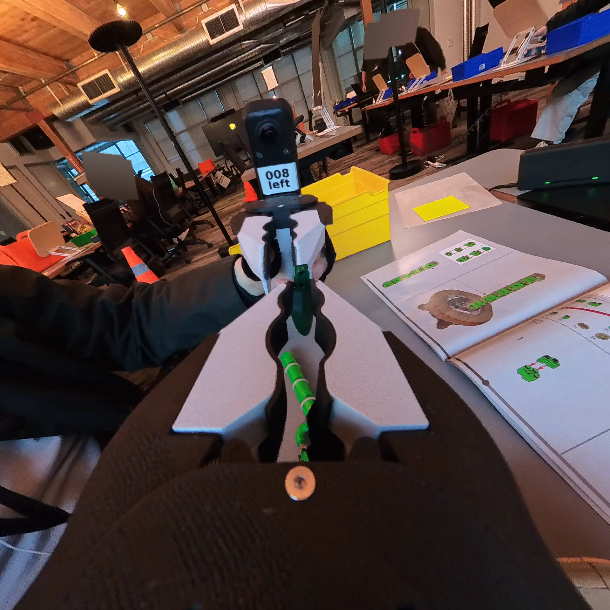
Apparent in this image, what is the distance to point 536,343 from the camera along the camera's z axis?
0.693ft

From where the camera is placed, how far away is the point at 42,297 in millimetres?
325

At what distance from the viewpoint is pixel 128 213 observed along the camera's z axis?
2944 mm

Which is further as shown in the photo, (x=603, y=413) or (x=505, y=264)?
(x=505, y=264)

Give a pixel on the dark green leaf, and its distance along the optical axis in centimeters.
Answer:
(301, 310), 14.7 centimeters

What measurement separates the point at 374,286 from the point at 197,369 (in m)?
0.327

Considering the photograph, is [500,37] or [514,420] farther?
[500,37]

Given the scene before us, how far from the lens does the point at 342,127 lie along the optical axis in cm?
174.7

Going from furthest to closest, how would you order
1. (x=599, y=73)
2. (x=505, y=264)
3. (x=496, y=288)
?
(x=599, y=73), (x=505, y=264), (x=496, y=288)

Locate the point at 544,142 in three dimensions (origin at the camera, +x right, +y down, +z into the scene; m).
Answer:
(1.982, -1.348, 2.119)

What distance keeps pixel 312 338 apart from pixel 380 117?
16.852 feet

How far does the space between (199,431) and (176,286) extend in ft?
1.146

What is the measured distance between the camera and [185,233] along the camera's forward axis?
4000mm

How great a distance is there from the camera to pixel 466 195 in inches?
19.46

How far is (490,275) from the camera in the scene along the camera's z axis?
30.6 cm

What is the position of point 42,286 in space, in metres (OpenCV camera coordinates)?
(-0.340, -0.024, 0.332)

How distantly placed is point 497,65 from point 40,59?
6.600m

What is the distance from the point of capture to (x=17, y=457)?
0.866 ft
